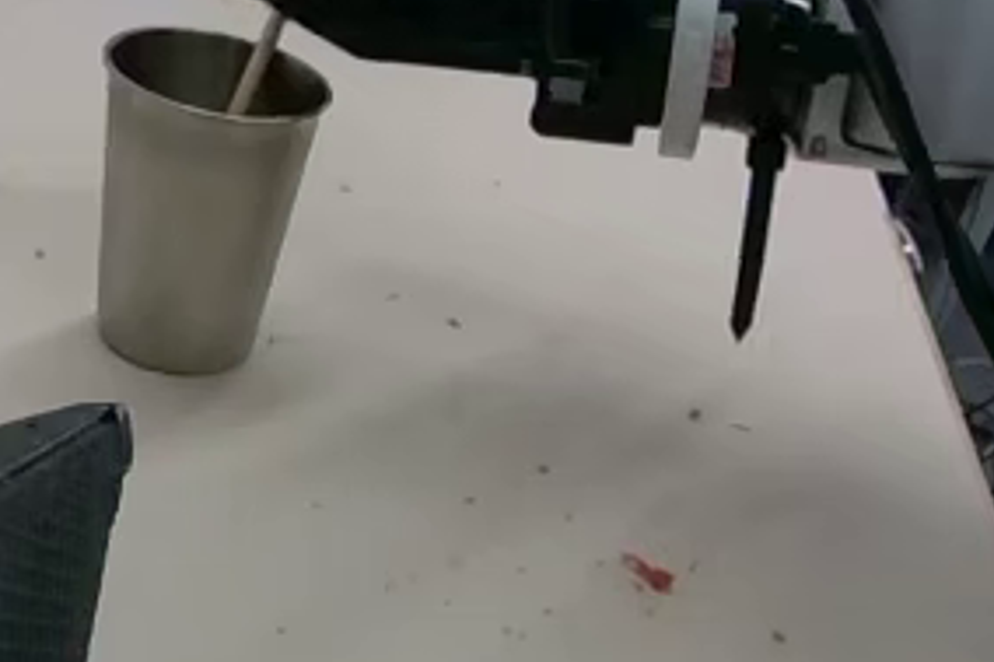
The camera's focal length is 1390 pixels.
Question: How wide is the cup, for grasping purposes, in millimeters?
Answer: 52mm.

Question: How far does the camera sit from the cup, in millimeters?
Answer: 360mm.

